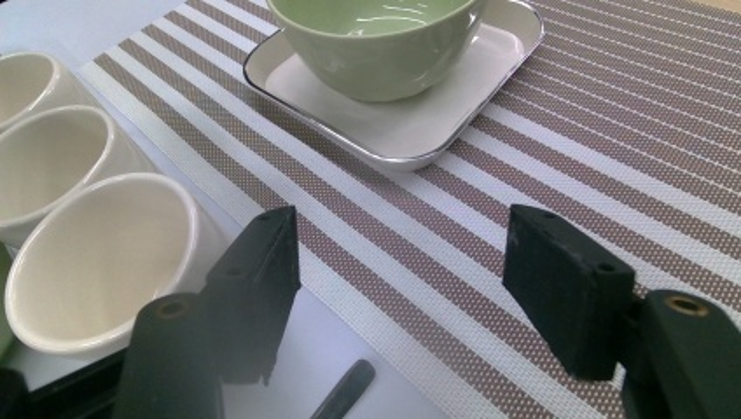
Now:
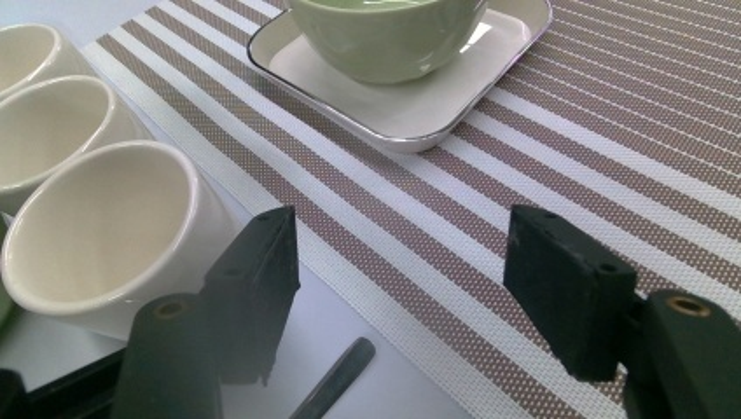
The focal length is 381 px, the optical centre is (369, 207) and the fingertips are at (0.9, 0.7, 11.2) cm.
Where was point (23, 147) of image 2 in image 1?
[24, 179]
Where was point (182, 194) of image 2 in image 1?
[182, 227]
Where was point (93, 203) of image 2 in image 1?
[94, 235]
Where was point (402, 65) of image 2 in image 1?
[398, 84]
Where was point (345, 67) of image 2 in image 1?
[340, 87]
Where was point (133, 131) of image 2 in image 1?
[132, 161]
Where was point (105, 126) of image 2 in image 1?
[105, 157]
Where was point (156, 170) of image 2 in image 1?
[155, 202]
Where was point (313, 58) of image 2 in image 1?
[309, 76]
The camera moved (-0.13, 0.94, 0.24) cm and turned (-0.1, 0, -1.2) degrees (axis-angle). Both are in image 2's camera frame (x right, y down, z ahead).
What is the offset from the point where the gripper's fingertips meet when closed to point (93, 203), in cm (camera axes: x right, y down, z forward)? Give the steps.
Same point in image 1: (94, 235)
Lens distortion: small
With the camera's turn undone = (94, 235) rotated by (0.1, 0, 1.2) degrees = (94, 229)
Disparity in y = 229 - 203 = 26 px
Pixels from centre = 229 - 207 = 22 px
Depth = (focal length * move down - pixels from centre * move ahead) / disparity = (381 * 0.94 - 22 * 0.24) / 26 = (358.14 - 5.28) / 26 = 352.86 / 26 = 13.6 cm
Right of the camera ≈ -10.0 cm
Down from the camera ≈ -0.2 cm
From the fingertips = (right, down, depth) - fingertips = (-10.0, -0.2, 13.6) - (0.9, 0.7, 11.2) = (-10.9, -0.9, 2.4) cm
Between the fingers? no
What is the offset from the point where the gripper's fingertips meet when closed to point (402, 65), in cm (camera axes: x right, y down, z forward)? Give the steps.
Same point in image 1: (398, 84)
Lens distortion: small
With the camera's turn undone = (398, 84) rotated by (0.1, 0, 1.2) degrees = (401, 84)
Disparity in y = 84 - 65 = 19 px
Pixels from centre = 84 - 207 = -123 px
Depth = (focal length * move down - pixels from centre * move ahead) / disparity = (381 * 0.94 - (-123) * 0.24) / 19 = (358.14 - (-29.52)) / 19 = 387.66 / 19 = 20.4 cm
Right of the camera = (x - centre x) * depth / focal length = (402 - 369) * 20.4 / 381 = 1.8 cm
Down from the camera = (y - centre y) * depth / focal length = (65 - 207) * 20.4 / 381 = -7.6 cm
From the fingertips = (right, down, depth) - fingertips = (1.8, -7.6, 20.4) - (0.9, 0.7, 11.2) = (0.9, -8.3, 9.2) cm
Between the fingers? no
